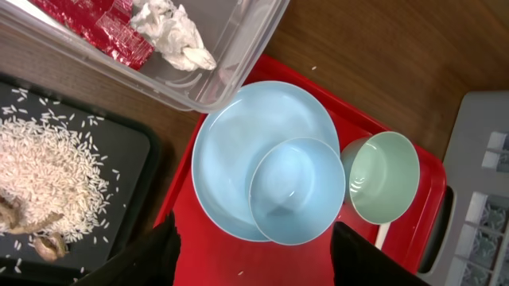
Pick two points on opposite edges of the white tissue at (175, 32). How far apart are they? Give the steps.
Physical span ≈ 4.1 cm
Edges: (156, 51), (189, 19)
Span in the image = √((189 − 156)² + (51 − 19)²) = 46 px
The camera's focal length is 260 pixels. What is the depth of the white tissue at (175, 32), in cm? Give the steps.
Depth = focal length × physical span / span in the image = 260 × 4.1 / 46 = 23.2 cm
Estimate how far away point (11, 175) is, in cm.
22.2
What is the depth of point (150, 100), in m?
0.262
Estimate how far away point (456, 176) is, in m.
0.407
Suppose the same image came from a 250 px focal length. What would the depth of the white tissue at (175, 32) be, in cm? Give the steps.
Depth = focal length × physical span / span in the image = 250 × 4.1 / 46 = 22.3 cm
